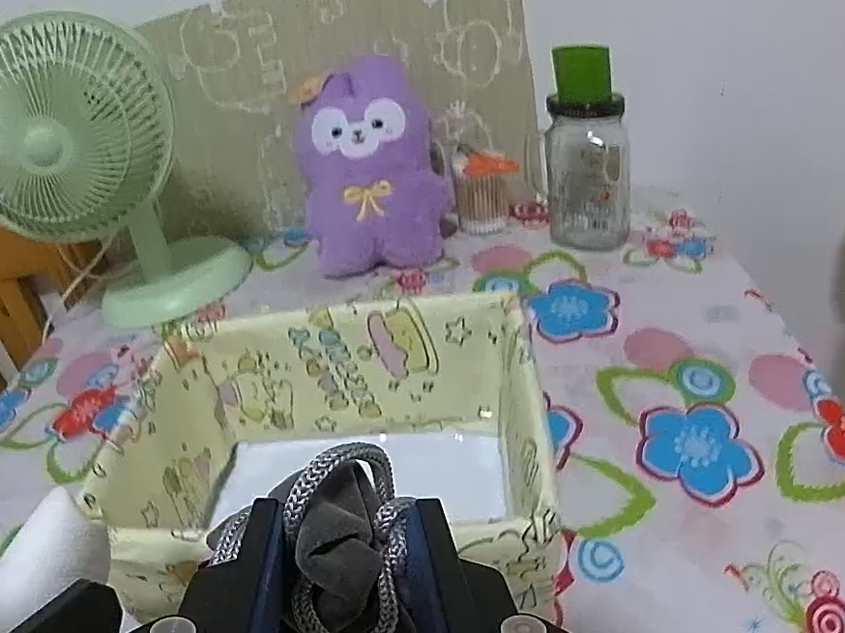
**Question:** Distance from the purple plush bunny at [378, 200] to the green lid at [582, 69]?
(A) 12.5 inches
(B) 8.7 inches
(C) 18.0 inches
(D) 25.9 inches
**Answer:** (B)

**Question:** Not the pixel distance, the real one: how far is the yellow cartoon-print box at [448, 361] from the green desk fan at [61, 104]?
(A) 43.6 inches
(B) 20.6 inches
(C) 14.2 inches
(D) 30.0 inches
**Answer:** (C)

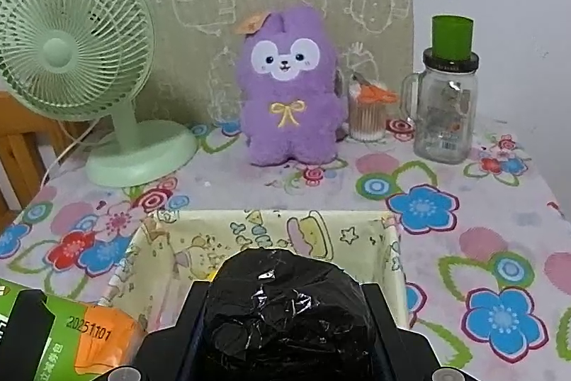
**Question:** Distance from the green lid at [451, 33] to the green desk fan at [69, 30]?
(A) 8.0 inches
(B) 17.1 inches
**Answer:** (B)

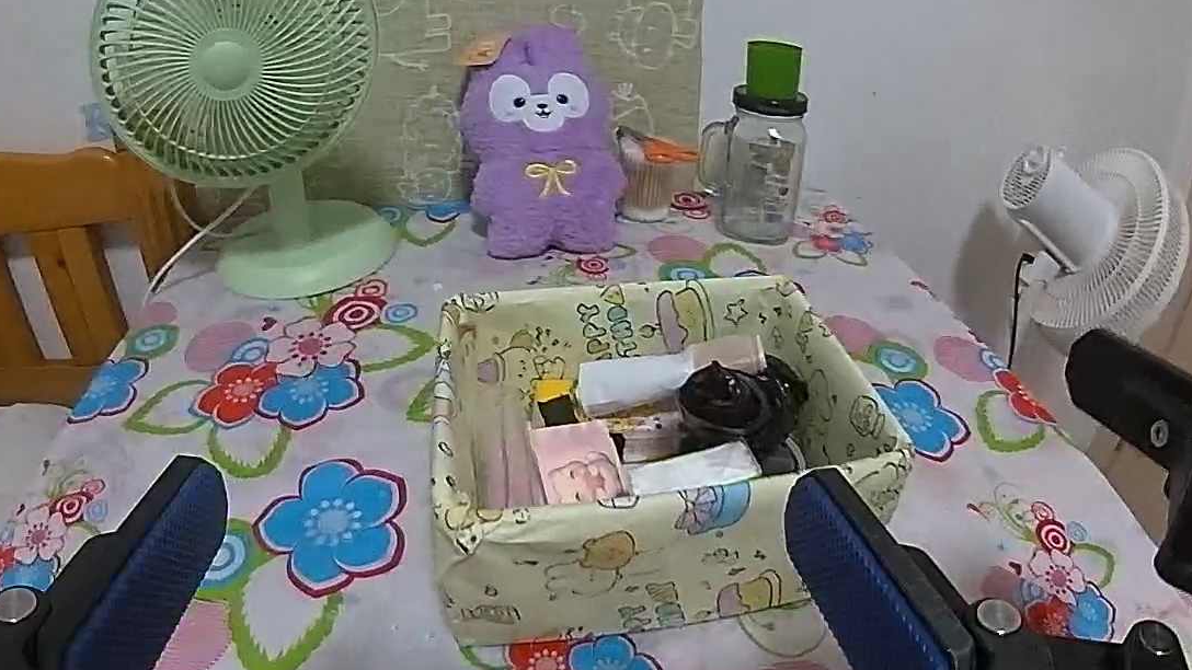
**Question:** Distance from the fabric bin at [662, 559] to the purple plush at [535, 119]?
(A) 17.0 inches
(B) 62.0 inches
(C) 32.4 inches
**Answer:** (A)

